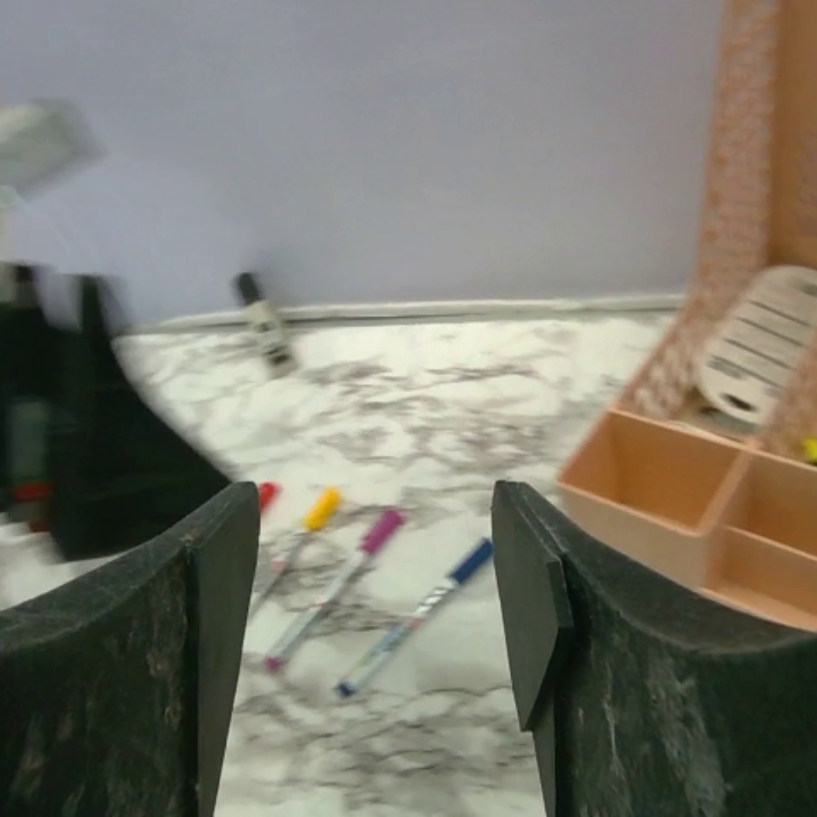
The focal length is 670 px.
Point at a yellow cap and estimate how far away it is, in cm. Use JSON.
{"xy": [325, 506], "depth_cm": 53.0}
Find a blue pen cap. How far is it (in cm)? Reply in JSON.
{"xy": [468, 569], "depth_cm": 44.9}
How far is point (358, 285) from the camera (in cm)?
74.2
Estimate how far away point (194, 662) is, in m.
0.100
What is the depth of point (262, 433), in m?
0.639
